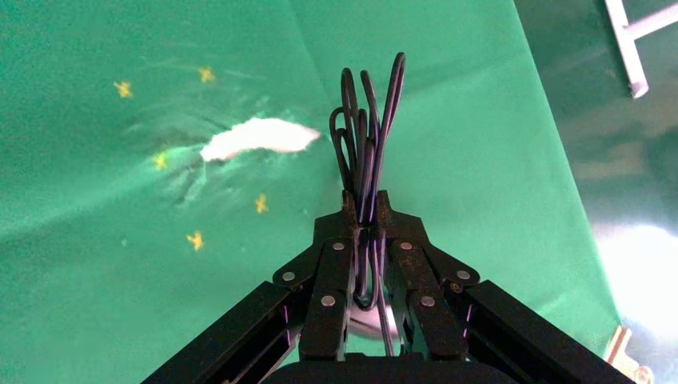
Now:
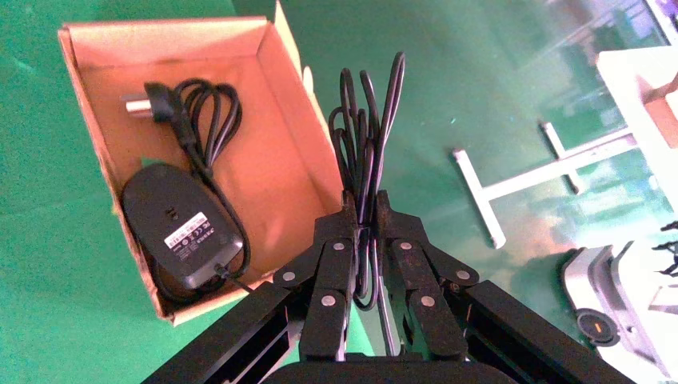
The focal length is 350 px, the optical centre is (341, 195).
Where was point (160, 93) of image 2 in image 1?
out of view
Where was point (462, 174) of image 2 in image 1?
[606, 8]
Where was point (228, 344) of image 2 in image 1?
on the gripper
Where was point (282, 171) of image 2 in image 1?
out of view
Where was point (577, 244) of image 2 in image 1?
out of view
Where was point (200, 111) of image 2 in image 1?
out of view
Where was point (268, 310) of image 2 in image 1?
on the gripper
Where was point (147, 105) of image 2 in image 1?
out of view
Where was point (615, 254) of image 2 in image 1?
out of view
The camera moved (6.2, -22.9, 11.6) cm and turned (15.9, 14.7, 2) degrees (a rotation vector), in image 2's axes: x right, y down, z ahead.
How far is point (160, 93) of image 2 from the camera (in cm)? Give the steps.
In image 1: out of view, so can't triangulate
Depth by eye: about 31.3 cm
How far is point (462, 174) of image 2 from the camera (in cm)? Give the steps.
In image 1: (606, 8)
Lens distortion: small
Corrected for the turn = (606, 8) rotated by (-15.9, -14.7, -2) degrees = (465, 129)
Shift in y = 129 - 174 = -45 px
Pixels from centre = 129 - 195 = -66 px
Depth = (focal length * move down - pixels from centre * move ahead) / shift = (350 * (-22.9) - (-66) * 11.6) / (-45) = (-8015 - (-765.6)) / (-45) = -7249.4 / (-45) = 161.1 cm
